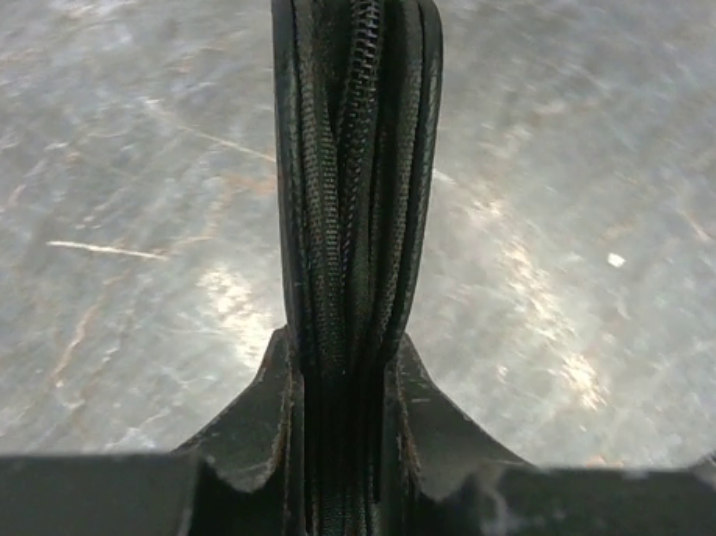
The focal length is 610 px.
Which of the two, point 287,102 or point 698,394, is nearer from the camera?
point 287,102

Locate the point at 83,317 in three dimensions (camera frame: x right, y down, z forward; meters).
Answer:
(-0.166, 0.030, 0.368)

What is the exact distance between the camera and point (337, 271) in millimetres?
102

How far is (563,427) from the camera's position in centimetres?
39.3

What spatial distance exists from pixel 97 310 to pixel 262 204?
119mm

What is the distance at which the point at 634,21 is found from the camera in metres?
0.36

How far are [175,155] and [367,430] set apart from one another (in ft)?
0.94

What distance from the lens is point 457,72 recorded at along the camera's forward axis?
36.0 cm

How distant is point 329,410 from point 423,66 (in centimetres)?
6.2

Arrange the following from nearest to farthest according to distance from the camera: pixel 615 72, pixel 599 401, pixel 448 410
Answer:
1. pixel 448 410
2. pixel 615 72
3. pixel 599 401

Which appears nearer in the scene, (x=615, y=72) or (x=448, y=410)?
(x=448, y=410)

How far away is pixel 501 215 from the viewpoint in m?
0.37

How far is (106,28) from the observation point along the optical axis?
347mm

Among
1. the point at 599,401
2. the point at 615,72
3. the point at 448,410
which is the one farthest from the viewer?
the point at 599,401

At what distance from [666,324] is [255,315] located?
260mm

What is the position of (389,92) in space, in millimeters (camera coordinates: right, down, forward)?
(5, -30, 103)

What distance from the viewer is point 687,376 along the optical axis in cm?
39.2

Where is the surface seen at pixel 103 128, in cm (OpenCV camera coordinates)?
(-14.8, -8.1, 35.4)

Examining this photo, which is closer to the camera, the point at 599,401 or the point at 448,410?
the point at 448,410

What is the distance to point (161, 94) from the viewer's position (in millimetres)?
353

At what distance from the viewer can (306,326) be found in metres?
0.10

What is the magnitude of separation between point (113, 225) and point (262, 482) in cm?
33.0

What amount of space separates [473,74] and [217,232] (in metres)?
0.18
